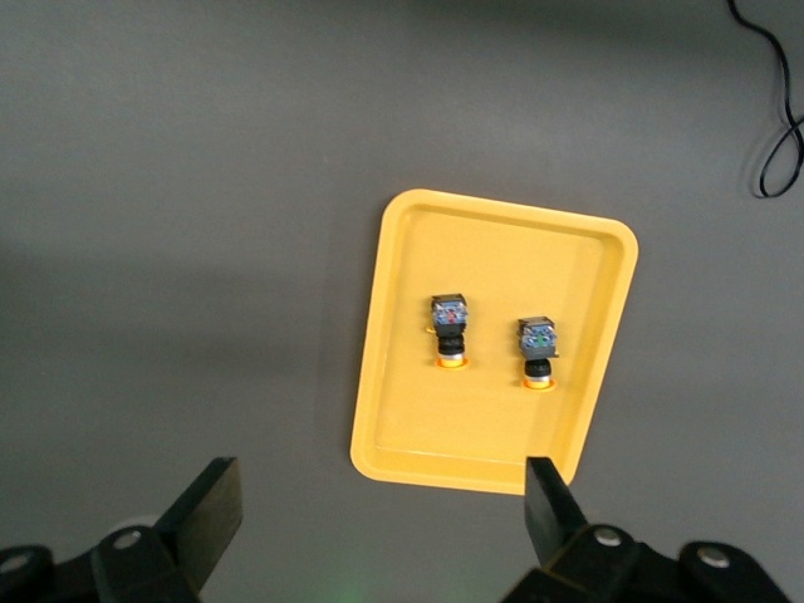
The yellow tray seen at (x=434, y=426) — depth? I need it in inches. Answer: 22.7
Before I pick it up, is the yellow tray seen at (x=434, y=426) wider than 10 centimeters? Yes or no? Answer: Yes
